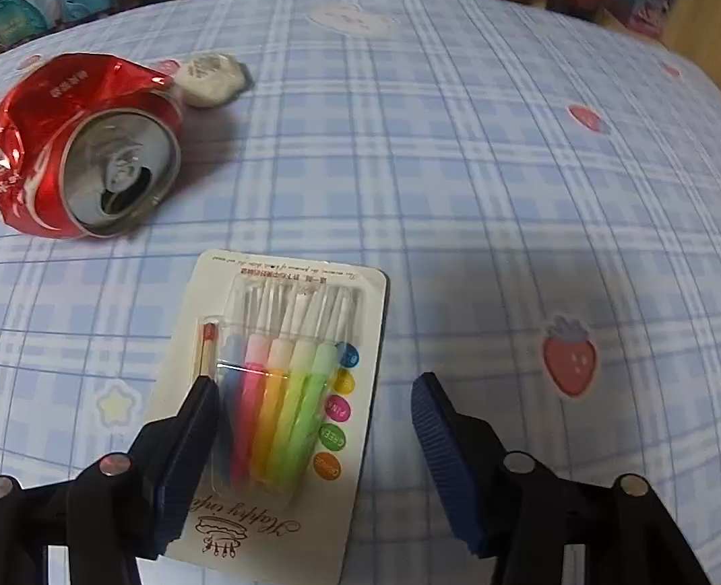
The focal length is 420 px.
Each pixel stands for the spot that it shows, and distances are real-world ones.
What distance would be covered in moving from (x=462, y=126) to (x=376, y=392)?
14.0 cm

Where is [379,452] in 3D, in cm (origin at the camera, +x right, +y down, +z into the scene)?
(0.7, 4.9, 12.1)

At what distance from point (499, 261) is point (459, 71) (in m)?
0.14

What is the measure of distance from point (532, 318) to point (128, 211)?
162mm

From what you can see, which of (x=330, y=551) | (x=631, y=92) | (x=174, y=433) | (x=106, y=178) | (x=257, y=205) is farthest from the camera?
(x=631, y=92)

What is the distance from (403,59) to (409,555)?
0.25 m

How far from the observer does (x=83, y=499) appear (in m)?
0.06

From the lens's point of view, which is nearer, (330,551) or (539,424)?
(330,551)

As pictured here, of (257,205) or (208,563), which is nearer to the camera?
(208,563)

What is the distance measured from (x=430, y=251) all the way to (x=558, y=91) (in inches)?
6.54

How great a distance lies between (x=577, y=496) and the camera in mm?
71

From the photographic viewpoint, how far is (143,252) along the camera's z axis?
14.9 cm

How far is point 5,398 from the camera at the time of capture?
114 mm

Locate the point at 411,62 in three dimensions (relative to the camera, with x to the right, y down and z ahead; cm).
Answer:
(3.4, -13.8, 22.3)

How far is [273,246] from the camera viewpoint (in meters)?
0.15

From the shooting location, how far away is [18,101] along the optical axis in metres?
0.12

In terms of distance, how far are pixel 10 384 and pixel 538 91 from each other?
0.31m

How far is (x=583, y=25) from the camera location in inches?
11.66

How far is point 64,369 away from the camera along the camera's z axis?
12.3 cm

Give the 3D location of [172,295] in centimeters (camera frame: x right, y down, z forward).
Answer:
(-6.8, 0.1, 14.1)

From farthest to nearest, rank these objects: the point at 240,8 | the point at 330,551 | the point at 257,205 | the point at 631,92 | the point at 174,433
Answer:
1. the point at 240,8
2. the point at 631,92
3. the point at 257,205
4. the point at 330,551
5. the point at 174,433

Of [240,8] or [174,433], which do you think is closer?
[174,433]

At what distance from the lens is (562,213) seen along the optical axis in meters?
0.17
